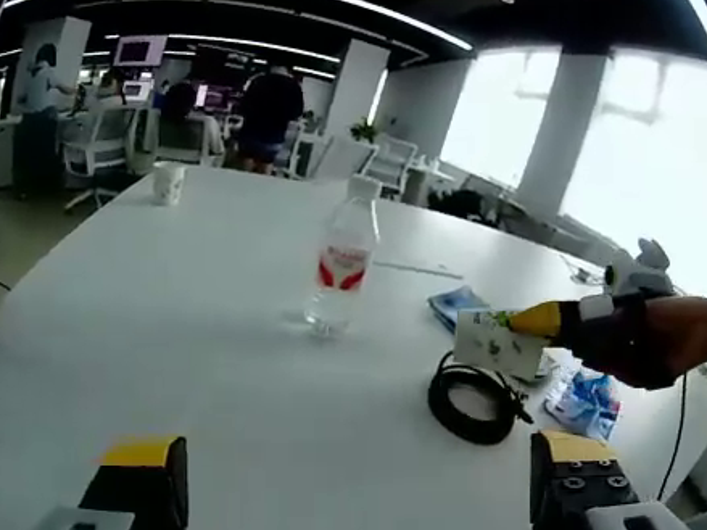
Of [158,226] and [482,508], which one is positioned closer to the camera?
[482,508]

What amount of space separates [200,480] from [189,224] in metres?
0.477

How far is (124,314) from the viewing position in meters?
0.301

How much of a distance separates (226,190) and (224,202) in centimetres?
10.5

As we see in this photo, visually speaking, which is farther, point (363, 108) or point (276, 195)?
point (363, 108)

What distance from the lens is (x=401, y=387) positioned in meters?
0.330

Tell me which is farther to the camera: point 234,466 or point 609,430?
point 609,430

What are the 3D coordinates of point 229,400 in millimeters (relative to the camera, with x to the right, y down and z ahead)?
(-103, 111, 254)

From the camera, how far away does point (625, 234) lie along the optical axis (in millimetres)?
1947

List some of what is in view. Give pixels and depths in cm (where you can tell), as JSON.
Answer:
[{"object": "bottle", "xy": [342, 266], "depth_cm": 33.6}, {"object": "black cable", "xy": [472, 398]}]

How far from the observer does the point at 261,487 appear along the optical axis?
190 mm

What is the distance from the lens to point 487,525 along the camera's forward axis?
0.193m

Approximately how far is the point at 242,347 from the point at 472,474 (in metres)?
0.249

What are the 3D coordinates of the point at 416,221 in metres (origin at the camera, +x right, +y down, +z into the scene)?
(0.191, -0.134, 1.025)

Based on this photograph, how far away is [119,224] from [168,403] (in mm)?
408

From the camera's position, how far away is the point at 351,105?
216.84 inches

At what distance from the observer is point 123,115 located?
1999 millimetres

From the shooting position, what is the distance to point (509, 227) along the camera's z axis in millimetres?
2834
